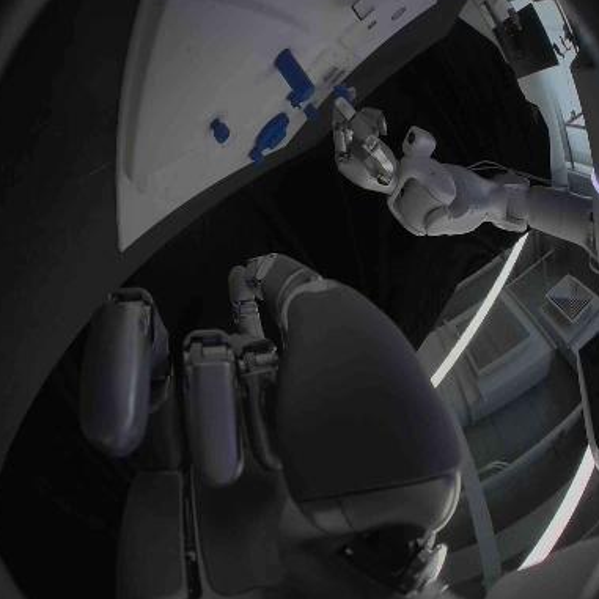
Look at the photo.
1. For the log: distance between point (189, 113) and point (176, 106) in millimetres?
approx. 17 millimeters
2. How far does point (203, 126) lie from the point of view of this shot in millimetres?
approx. 135 millimeters
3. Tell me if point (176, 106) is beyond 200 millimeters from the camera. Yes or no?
no
